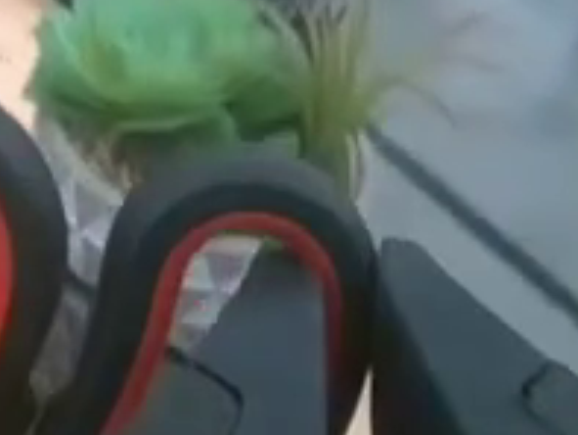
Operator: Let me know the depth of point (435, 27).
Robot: Approximately 278.3 centimeters.
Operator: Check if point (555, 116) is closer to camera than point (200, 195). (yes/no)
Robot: No.
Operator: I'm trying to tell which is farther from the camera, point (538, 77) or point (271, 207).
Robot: Point (538, 77).
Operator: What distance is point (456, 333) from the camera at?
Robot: Approximately 8.1 centimeters.
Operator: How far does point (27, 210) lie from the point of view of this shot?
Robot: Approximately 9.7 centimeters.
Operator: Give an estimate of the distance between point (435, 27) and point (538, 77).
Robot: Approximately 32.6 centimeters.
